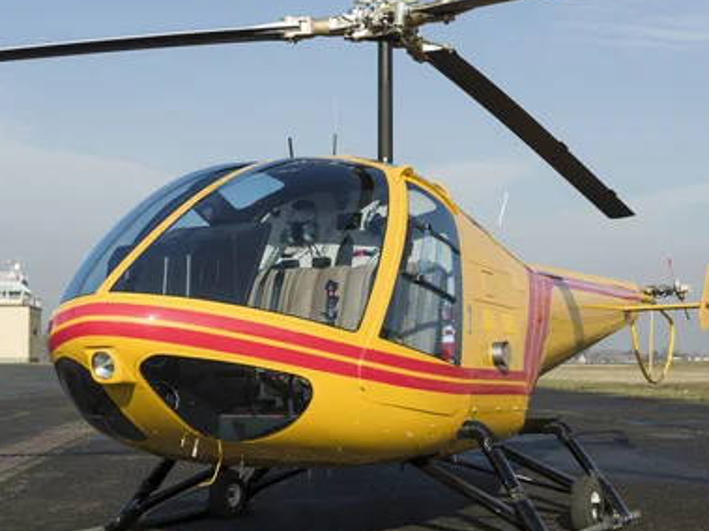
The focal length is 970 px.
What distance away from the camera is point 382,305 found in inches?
245

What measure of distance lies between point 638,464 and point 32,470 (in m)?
7.94

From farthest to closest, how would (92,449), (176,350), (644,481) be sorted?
1. (92,449)
2. (644,481)
3. (176,350)

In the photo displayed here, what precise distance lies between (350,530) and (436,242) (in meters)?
2.53

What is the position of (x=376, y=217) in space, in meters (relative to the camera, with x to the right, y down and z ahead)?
(0.15, -0.32, 6.55)

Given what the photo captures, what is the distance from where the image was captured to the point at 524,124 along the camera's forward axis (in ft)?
27.2

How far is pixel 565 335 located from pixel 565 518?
2.24 metres

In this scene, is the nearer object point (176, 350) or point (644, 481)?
point (176, 350)

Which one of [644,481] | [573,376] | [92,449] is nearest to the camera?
[644,481]

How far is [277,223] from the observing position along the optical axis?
253 inches

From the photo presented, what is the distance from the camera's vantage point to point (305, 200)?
6.51 meters

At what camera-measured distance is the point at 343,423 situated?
598 cm

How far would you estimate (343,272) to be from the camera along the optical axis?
635 cm

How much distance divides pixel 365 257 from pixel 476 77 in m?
2.39

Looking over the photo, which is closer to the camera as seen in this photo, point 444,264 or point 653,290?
point 444,264

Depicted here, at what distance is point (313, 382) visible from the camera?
5785 millimetres

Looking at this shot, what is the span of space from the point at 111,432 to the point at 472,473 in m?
6.42

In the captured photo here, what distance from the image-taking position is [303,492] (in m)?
9.91

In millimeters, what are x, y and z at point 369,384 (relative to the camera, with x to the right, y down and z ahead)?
(94, 747, 6064)

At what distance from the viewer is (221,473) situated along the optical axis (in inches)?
326

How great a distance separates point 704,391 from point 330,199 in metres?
33.9

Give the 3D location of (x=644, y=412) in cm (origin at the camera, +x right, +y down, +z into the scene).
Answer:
(756, 383, 2526)

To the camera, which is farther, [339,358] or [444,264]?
[444,264]
